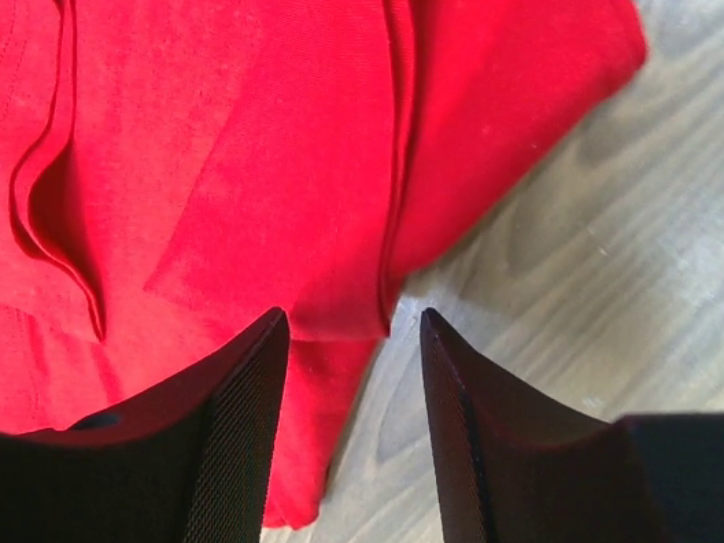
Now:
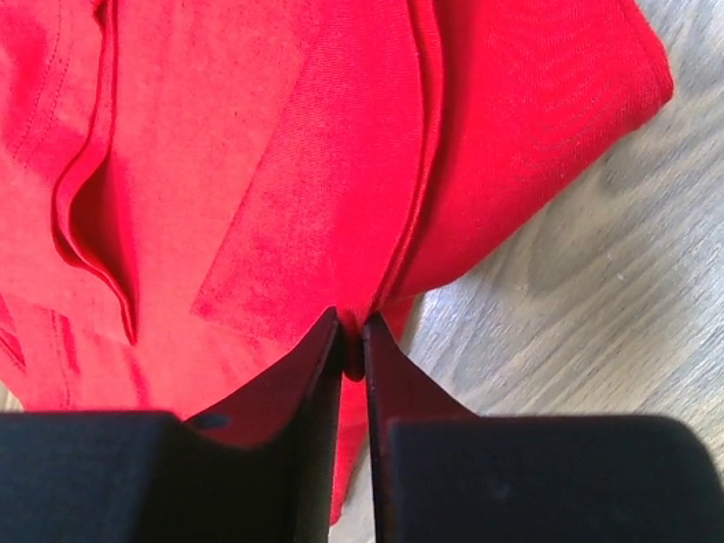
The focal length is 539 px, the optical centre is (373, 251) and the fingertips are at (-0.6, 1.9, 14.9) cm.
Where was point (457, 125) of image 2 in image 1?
[425, 96]
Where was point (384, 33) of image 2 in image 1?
[351, 3]
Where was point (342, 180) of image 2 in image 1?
[297, 154]
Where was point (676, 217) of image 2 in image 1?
[659, 186]
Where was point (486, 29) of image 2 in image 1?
out of view
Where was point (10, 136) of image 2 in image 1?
out of view
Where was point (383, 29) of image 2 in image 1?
out of view
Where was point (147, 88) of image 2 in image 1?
[108, 70]
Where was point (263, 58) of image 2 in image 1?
[228, 34]
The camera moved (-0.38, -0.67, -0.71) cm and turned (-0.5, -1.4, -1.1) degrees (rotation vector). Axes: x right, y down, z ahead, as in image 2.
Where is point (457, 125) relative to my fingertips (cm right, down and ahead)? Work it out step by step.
Same point in image 1: (425, 96)
Lens distortion: small
Corrected for the turn = (425, 96) rotated by (0.5, 1.4, 1.1) degrees = (442, 92)
Shift in y = 92 - 125 = -33 px
Pixels from centre = 92 - 251 = -159 px
Depth = (focal length * move down - pixels from centre * move ahead) / shift = (539 * (-0.67) - (-159) * (-0.71)) / (-33) = (-361.13 - 112.89) / (-33) = -474.02 / (-33) = 14.4 cm
Right of the camera = (x - centre x) * depth / focal length = (457 - 373) * 14.4 / 539 = 2.2 cm
Down from the camera = (y - centre y) * depth / focal length = (125 - 251) * 14.4 / 539 = -3.4 cm
Offset = (right, down, depth) - fingertips = (2.2, -3.4, 14.4) - (-0.6, 1.9, 14.9) = (2.8, -5.3, -0.5) cm
Between the fingers? no
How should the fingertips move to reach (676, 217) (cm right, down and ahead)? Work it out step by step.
Same point in image 1: (659, 186)
Lens distortion: small
Corrected for the turn = (659, 186) rotated by (0.5, 1.4, 1.1) degrees = (678, 186)
Shift in y = 186 - 217 = -31 px
Pixels from centre = 186 - 251 = -65 px
Depth = (focal length * move down - pixels from centre * move ahead) / shift = (539 * (-0.67) - (-65) * (-0.71)) / (-31) = (-361.13 - 46.15) / (-31) = -407.28 / (-31) = 13.1 cm
Right of the camera = (x - centre x) * depth / focal length = (676 - 373) * 13.1 / 539 = 7.4 cm
Down from the camera = (y - centre y) * depth / focal length = (217 - 251) * 13.1 / 539 = -0.8 cm
Offset = (right, down, depth) - fingertips = (7.4, -0.8, 13.1) - (-0.6, 1.9, 14.9) = (8.0, -2.7, -1.8) cm
Between the fingers? no
